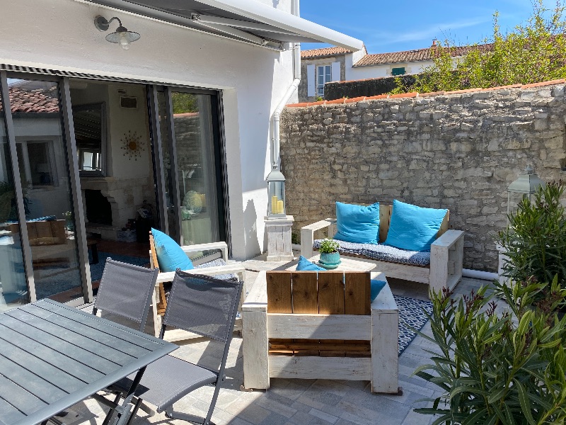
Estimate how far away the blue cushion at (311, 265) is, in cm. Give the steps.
Edges: (295, 269), (326, 269)
True span ~ 25.6 cm
Span in pixels = 326 - 295 = 31 px
Focal length ~ 420 px
Distance from the camera = focal length * true span / span in pixels = 420 * 25.6 / 31 = 346.8 cm
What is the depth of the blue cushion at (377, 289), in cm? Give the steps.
Edges: (372, 279), (372, 301)
True span ~ 18.5 cm
Span in pixels = 301 - 279 = 22 px
Distance from the camera = focal length * true span / span in pixels = 420 * 18.5 / 22 = 353.2 cm
